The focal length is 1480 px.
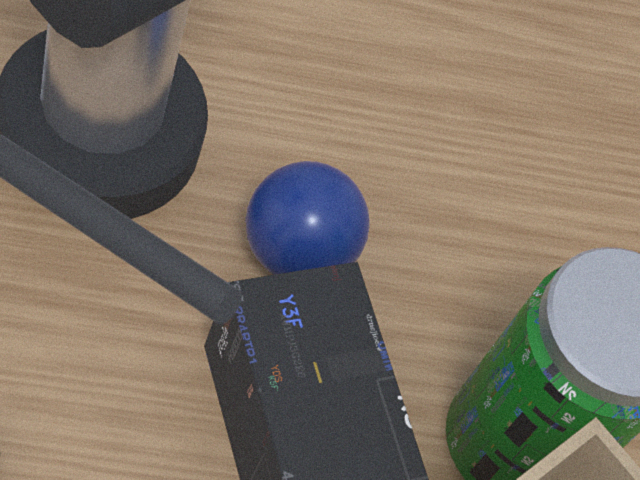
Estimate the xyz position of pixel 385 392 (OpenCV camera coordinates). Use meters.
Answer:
(0.031, 0.073, 0.707)

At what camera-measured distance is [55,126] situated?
78.2 cm

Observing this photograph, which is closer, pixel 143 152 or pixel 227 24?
pixel 143 152

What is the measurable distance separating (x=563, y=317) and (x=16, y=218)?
0.308 metres

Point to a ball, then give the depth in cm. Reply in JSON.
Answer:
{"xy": [306, 218], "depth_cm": 76.1}

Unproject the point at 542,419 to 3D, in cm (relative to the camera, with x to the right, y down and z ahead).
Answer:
(10.3, 8.3, 68.6)

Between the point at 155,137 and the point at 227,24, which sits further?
the point at 227,24

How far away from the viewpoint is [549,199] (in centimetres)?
87.9

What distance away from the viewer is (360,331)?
2.363 feet

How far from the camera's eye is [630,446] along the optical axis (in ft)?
2.657

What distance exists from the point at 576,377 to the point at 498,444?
0.290 feet

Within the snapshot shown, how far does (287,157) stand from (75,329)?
16.6 cm

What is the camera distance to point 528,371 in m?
0.676

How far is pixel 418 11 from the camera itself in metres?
0.927

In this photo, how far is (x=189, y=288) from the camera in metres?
0.361

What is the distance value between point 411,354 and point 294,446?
0.468ft

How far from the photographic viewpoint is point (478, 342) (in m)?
0.821

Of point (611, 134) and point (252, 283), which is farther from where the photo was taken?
point (611, 134)
